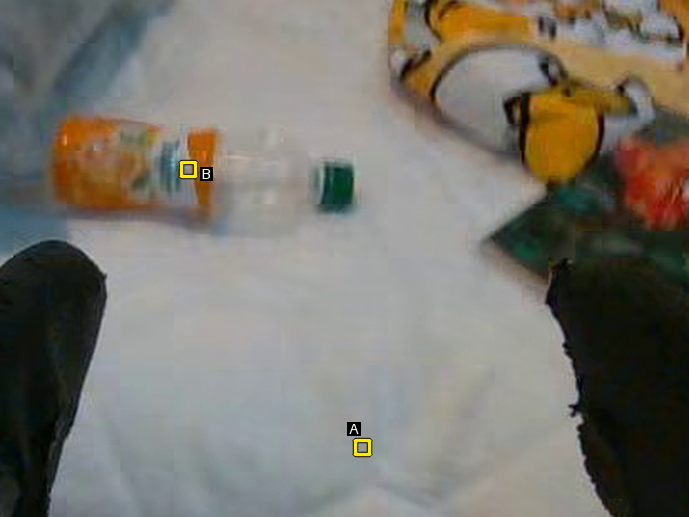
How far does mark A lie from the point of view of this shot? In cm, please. Somewhere near 33.4 cm.
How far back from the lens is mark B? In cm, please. Mark B sits about 38.5 cm away.
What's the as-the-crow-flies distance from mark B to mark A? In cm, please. Somewhere around 17.9 cm.
